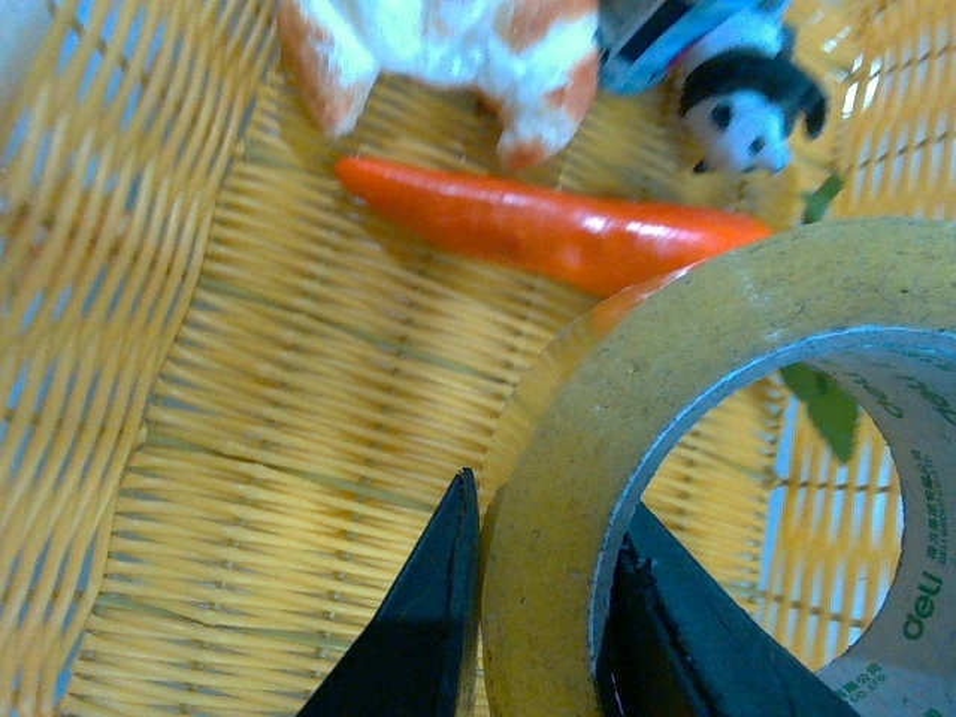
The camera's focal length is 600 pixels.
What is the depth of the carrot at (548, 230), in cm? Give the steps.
Physical span ≈ 2.5 cm
Edges: (541, 275), (554, 192)
Span in pixels = √((554 - 541)² + (275 - 192)²) = 84 px
Depth = focal length × physical span / span in pixels = 600 × 2.5 / 84 = 17.9 cm
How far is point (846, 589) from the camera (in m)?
0.200
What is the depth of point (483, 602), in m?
0.076
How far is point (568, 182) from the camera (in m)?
0.206
